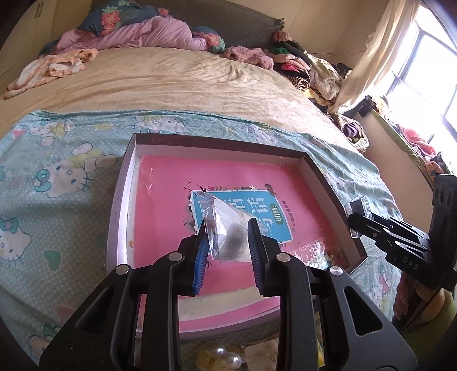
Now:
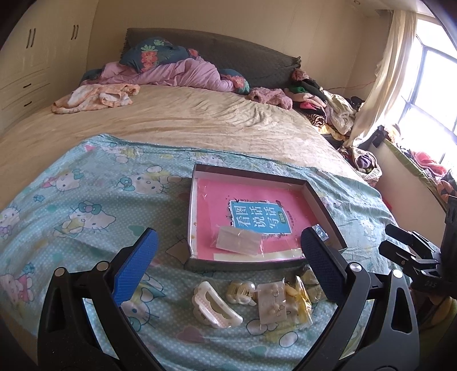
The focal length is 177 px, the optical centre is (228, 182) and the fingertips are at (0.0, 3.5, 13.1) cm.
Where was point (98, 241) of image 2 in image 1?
[12, 283]
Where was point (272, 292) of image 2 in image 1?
[268, 356]
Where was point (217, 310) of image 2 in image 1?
out of view
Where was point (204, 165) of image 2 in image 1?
[151, 134]
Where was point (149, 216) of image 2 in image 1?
[66, 233]
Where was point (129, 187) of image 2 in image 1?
[44, 186]
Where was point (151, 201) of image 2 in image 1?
[65, 206]
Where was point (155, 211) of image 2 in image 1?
[74, 222]
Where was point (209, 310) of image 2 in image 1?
out of view
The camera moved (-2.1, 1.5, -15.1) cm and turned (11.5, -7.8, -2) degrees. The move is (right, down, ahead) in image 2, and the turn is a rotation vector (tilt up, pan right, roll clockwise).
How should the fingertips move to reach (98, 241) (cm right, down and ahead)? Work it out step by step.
Same point in image 1: (12, 283)
Lens distortion: too large to triangulate
Depth by eye ≈ 20.2 cm
Right of the camera ≈ -19.7 cm
Down from the camera ≈ 9.0 cm
Offset = (right, down, depth) - fingertips = (-19.7, 9.0, 20.2) - (0.0, 3.5, 13.1) = (-19.7, 5.5, 7.1) cm
Between the fingers? no
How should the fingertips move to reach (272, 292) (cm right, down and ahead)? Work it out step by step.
Same point in image 1: (268, 356)
Lens distortion: too large to triangulate
Depth by eye ≈ 20.9 cm
Right of the camera ≈ 6.2 cm
Down from the camera ≈ 15.8 cm
Offset = (right, down, depth) - fingertips = (6.2, 15.8, 20.9) - (0.0, 3.5, 13.1) = (6.2, 12.3, 7.8) cm
Between the fingers? no
